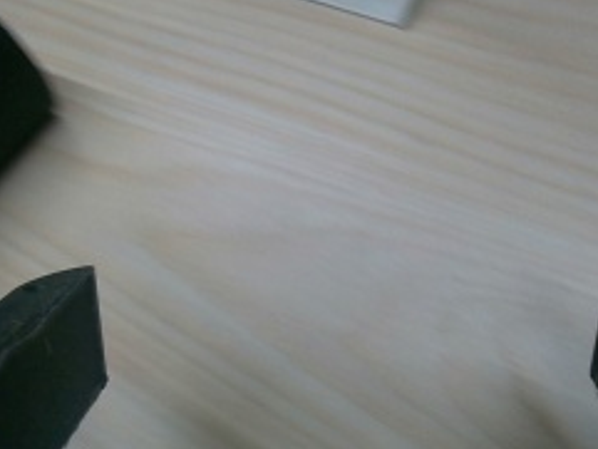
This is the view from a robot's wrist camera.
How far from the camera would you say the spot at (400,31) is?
167 millimeters
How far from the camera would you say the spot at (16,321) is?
67 millimeters
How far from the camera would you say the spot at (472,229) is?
129 millimeters
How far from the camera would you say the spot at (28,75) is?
144 millimeters
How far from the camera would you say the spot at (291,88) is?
159 millimeters
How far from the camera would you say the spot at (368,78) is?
158 millimeters
